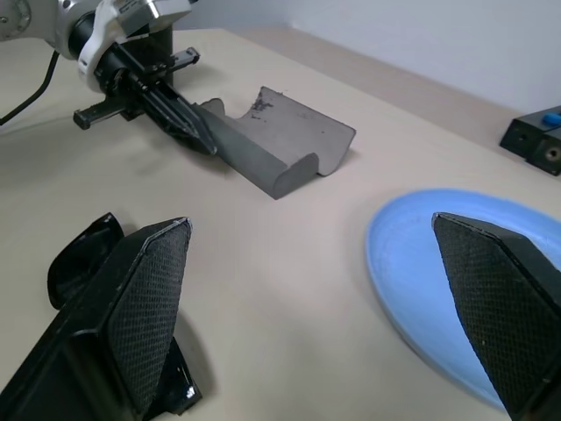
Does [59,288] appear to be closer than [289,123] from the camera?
Yes

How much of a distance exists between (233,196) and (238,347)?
0.140m

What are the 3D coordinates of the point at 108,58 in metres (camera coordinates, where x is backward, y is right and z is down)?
(-0.276, -0.136, -0.122)

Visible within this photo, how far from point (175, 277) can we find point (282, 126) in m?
0.323

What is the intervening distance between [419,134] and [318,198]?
22.3 centimetres

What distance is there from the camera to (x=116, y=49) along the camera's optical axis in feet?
0.898

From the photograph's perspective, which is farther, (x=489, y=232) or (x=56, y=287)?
(x=56, y=287)

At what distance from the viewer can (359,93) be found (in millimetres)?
546

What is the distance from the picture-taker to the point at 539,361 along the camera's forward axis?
0.061 meters

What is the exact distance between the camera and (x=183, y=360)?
0.181 meters

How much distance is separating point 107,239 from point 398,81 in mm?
583

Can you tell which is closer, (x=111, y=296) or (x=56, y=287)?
(x=111, y=296)

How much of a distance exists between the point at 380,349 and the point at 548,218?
210 millimetres

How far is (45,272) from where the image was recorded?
0.712 ft

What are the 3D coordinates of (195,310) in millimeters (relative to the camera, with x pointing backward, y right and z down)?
(-209, -49, 62)

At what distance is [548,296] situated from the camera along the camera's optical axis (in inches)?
2.35

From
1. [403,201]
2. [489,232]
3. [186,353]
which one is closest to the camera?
[489,232]

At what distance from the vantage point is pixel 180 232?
9.3 cm

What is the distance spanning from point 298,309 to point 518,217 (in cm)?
22.5

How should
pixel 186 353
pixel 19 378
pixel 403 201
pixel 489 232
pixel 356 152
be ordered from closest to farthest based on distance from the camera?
pixel 19 378
pixel 489 232
pixel 186 353
pixel 403 201
pixel 356 152

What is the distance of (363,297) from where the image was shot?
0.229 metres

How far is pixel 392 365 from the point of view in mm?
193

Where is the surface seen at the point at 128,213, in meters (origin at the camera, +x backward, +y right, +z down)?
(-0.268, -0.116, 0.003)
